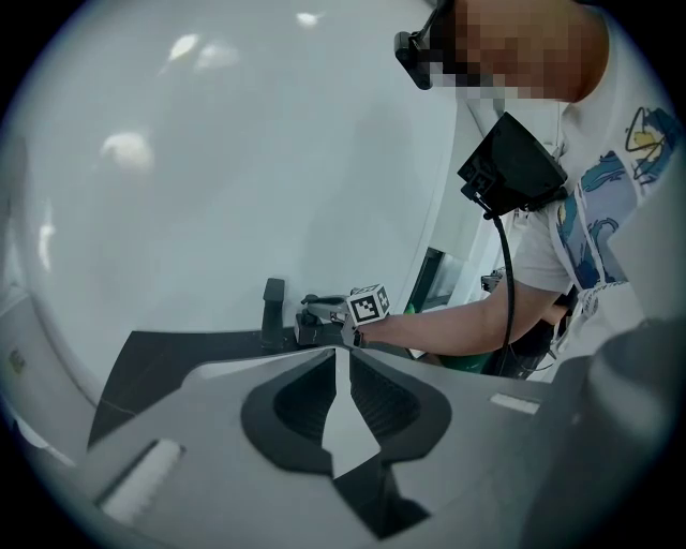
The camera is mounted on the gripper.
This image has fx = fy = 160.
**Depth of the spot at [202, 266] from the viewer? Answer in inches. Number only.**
12

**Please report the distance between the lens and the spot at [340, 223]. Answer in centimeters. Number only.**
46

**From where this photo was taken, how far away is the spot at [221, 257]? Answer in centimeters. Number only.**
32

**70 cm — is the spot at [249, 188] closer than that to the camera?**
yes

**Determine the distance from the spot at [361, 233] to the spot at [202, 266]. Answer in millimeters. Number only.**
451

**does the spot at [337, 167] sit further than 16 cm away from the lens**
yes

